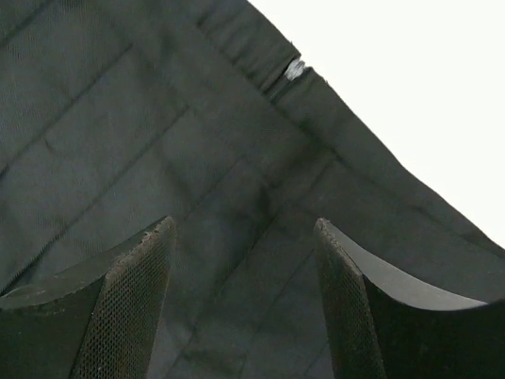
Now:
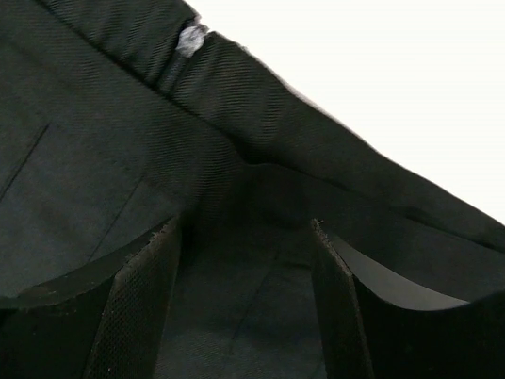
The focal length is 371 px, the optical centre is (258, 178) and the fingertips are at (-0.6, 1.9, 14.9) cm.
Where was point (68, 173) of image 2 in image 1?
[193, 143]
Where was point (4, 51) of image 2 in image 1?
[171, 55]
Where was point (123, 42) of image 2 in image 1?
[250, 63]
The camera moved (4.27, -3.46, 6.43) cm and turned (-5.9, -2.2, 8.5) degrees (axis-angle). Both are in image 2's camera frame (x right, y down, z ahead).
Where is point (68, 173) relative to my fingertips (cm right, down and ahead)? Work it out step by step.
Same point in image 1: (193, 143)
Lens distortion: small
Corrected for the turn = (193, 143) rotated by (5.9, 2.2, -8.5) degrees = (199, 114)
Disparity in x = 199 - 68 = 131 px
Pixels from centre = 199 - 258 = -59 px
Depth = (focal length * move right - pixels from centre * move ahead) / disparity = (371 * 4.27 - (-59) * 6.43) / 131 = (1584.17 - (-379.37)) / 131 = 1963.54 / 131 = 15.0 cm
Right of the camera = (x - centre x) * depth / focal length = (68 - 258) * 15.0 / 371 = -7.7 cm
Down from the camera = (y - centre y) * depth / focal length = (173 - 178) * 15.0 / 371 = -0.2 cm
From the fingertips = (right, down, depth) - fingertips = (-7.7, -0.2, 15.0) - (-0.6, 1.9, 14.9) = (-7.1, -2.1, 0.1) cm
Would closing now pinch that exact spot? no
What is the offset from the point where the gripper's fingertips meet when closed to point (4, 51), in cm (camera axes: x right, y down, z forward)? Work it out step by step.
Same point in image 1: (171, 55)
Lens distortion: small
Corrected for the turn = (171, 55) rotated by (5.9, 2.2, -8.5) degrees = (162, 26)
Disparity in x = 162 - 4 = 158 px
Pixels from centre = 162 - 258 = -96 px
Depth = (focal length * move right - pixels from centre * move ahead) / disparity = (371 * 4.27 - (-96) * 6.43) / 158 = (1584.17 - (-617.28)) / 158 = 2201.45 / 158 = 13.9 cm
Right of the camera ~ -9.7 cm
Down from the camera ~ -4.8 cm
From the fingertips = (right, down, depth) - fingertips = (-9.7, -4.8, 13.9) - (-0.6, 1.9, 14.9) = (-9.1, -6.7, -1.0) cm
Would closing now pinch that exact spot? no
